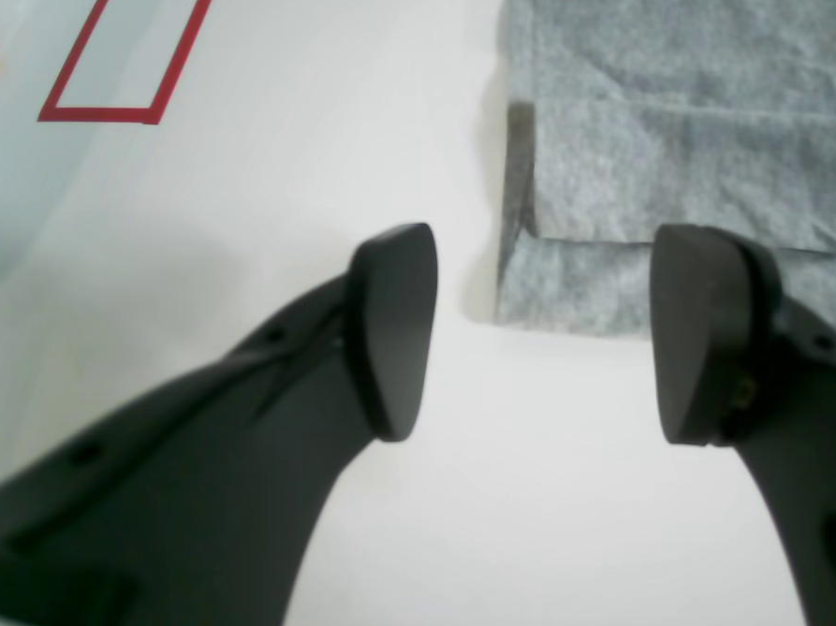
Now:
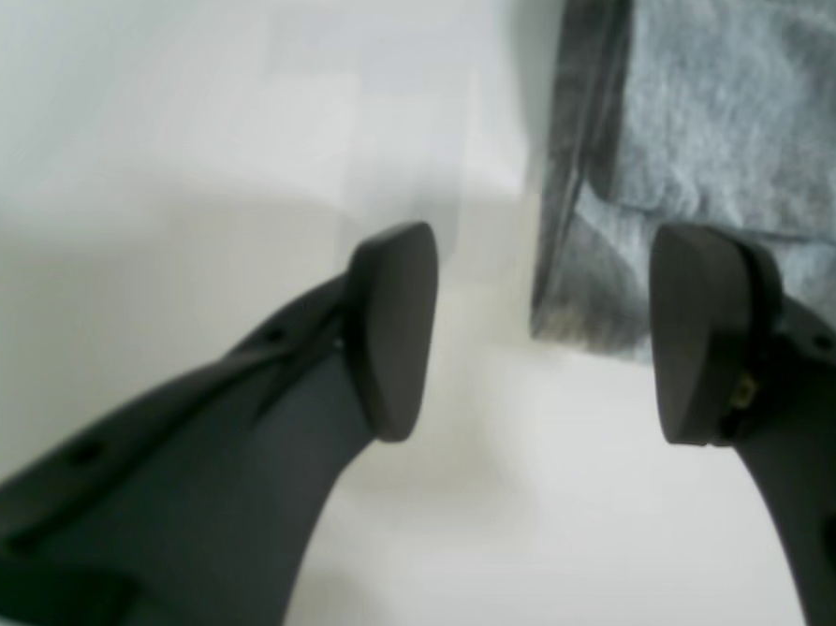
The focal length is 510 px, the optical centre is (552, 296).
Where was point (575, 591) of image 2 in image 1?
[536, 485]
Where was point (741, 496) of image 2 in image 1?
[644, 416]
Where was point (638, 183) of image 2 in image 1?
[550, 224]
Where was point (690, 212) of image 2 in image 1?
[589, 237]
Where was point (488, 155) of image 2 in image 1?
[468, 221]
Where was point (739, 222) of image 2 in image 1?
[623, 238]
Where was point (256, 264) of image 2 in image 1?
hidden
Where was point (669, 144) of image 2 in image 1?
[567, 197]
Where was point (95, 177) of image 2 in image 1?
[242, 268]
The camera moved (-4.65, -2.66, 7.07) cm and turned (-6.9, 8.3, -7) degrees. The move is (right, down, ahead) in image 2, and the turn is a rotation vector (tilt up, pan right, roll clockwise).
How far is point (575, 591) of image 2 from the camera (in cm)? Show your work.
Same point in image 1: (536, 485)
Lens distortion: small
Corrected for the turn = (536, 485) rotated by (6.9, -8.3, 7) degrees = (444, 413)
Parallax in y = 413 - 591 = -178 px
Pixels from centre = 413 - 296 = 117 px
Depth = (focal length * move down - pixels from centre * move ahead) / parallax = (510 * (-2.66) - 117 * 7.07) / (-178) = (-1356.6 - 827.19) / (-178) = -2183.79 / (-178) = 12.3 cm
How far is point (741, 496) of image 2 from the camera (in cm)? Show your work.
Same point in image 1: (644, 416)
Lens distortion: small
Corrected for the turn = (644, 416) rotated by (6.9, -8.3, 7) degrees = (557, 357)
Parallax in x = 557 - 741 = -184 px
Pixels from centre = 557 - 552 = 5 px
Depth = (focal length * move right - pixels from centre * move ahead) / parallax = (510 * (-4.65) - 5 * 7.07) / (-184) = (-2371.5 - 35.35) / (-184) = -2406.85 / (-184) = 13.1 cm
